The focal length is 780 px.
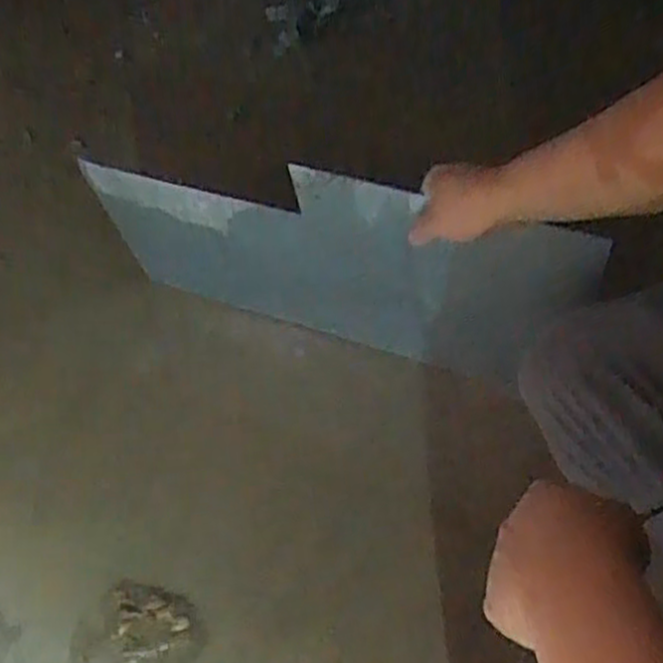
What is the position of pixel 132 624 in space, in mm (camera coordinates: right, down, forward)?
(-217, 321, 837)

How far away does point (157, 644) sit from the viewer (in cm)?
82.5

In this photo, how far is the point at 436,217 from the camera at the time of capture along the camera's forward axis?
716mm

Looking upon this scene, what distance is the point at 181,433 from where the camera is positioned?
1.056 m

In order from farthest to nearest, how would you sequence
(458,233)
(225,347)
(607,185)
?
(225,347)
(458,233)
(607,185)

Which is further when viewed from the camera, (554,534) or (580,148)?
(580,148)

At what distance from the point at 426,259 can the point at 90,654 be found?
0.556 metres

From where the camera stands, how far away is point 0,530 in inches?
37.47

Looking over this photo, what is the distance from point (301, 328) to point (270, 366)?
7.0cm

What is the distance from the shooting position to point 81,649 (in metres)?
0.833

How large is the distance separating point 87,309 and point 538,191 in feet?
2.794

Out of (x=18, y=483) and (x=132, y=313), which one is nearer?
(x=18, y=483)

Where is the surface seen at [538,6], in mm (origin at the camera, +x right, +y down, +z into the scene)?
(188, -293, 721)

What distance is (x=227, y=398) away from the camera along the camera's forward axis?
1.082 m

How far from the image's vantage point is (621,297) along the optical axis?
0.682 meters

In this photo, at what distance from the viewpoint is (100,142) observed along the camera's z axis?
1.386 meters

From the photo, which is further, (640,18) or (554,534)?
(640,18)

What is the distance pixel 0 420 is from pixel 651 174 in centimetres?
87.0

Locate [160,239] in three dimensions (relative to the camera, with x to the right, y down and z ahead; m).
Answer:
(-0.226, -0.121, 1.064)

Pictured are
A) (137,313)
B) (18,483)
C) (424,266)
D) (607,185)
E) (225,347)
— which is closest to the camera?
(607,185)

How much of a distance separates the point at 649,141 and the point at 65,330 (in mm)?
979

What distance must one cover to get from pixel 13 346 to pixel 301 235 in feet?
1.959

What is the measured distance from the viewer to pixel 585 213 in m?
0.630
